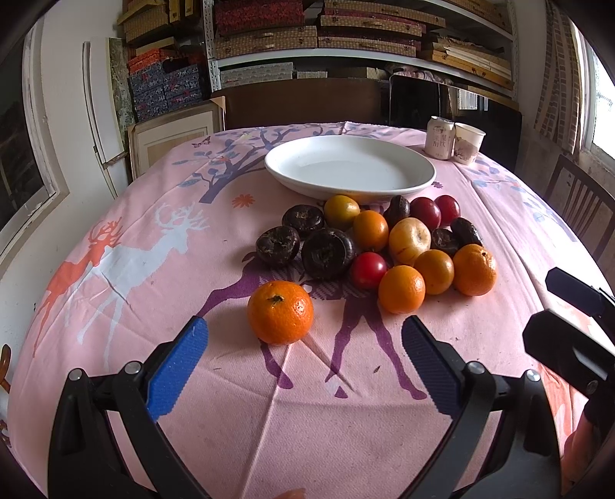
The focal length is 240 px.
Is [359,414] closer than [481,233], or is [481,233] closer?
[359,414]

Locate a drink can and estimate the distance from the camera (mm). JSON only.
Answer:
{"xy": [440, 137], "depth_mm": 393}

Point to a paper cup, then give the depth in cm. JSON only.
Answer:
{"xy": [467, 143], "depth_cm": 37.1}

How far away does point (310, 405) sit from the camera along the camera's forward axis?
0.121m

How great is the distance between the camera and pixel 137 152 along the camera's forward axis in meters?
1.056

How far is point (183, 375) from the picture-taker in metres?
0.079

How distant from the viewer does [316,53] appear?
880 mm

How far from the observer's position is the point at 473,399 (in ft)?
0.155

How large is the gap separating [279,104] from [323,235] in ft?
3.754

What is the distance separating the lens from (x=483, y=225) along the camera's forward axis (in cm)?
24.7

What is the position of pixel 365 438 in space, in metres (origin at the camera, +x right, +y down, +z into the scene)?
(0.035, 0.106, 0.101)

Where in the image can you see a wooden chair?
(577, 207)

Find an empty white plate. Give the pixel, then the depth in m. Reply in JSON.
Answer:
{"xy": [350, 167], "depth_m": 0.360}

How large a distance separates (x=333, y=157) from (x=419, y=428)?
40.3cm

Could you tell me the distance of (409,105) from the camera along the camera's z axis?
3.081ft

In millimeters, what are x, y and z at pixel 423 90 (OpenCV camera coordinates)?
(600, -820, 875)

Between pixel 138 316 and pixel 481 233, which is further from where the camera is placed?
pixel 481 233

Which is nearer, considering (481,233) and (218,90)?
(481,233)

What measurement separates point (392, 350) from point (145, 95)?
170.2 cm

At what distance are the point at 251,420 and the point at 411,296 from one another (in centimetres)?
13.3

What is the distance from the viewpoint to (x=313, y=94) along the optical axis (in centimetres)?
101.0
